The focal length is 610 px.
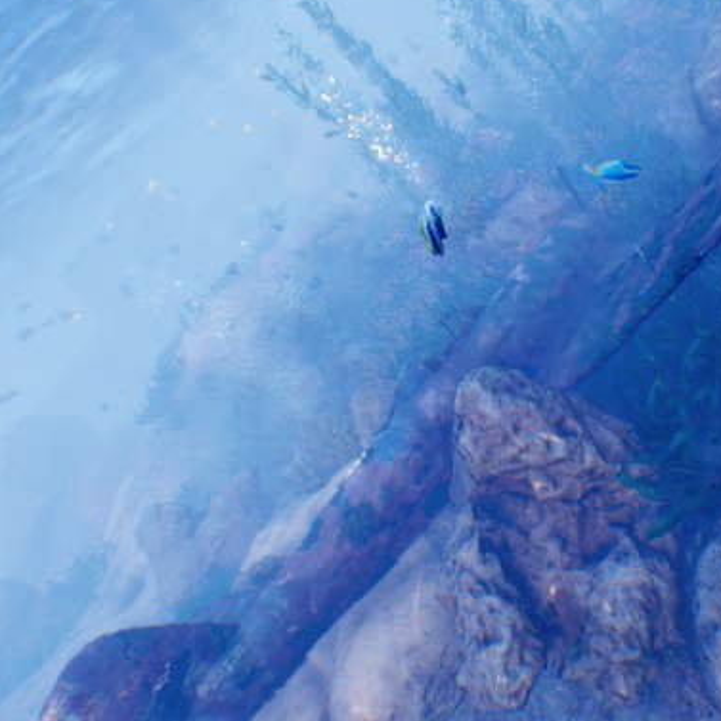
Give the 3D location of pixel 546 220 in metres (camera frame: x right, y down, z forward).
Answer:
(4.17, -3.13, 12.89)

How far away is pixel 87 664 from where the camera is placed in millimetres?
7606

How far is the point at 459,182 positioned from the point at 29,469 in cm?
2513

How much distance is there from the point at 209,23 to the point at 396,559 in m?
32.4

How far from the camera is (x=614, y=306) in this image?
27.0ft

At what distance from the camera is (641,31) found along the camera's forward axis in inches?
570

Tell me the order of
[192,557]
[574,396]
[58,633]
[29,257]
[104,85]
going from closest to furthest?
[574,396]
[192,557]
[58,633]
[104,85]
[29,257]

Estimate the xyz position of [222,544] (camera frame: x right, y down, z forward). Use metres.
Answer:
(-3.01, 4.08, 15.83)

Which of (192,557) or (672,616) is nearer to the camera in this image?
(672,616)

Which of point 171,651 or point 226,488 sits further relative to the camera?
point 226,488

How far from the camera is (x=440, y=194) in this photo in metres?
18.1

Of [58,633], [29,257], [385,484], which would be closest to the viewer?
[385,484]

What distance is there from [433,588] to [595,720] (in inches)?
99.2

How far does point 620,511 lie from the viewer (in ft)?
24.2

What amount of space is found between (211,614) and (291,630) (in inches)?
78.6

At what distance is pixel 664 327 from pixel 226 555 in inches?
458

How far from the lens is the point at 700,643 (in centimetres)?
582

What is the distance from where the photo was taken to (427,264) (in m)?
16.6

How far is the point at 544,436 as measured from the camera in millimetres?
6886

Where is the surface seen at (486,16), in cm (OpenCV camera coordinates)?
(423, -1163, 1871)

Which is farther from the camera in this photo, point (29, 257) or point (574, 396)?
point (29, 257)

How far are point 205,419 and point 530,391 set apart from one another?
17.6 m

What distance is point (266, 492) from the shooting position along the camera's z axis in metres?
17.4
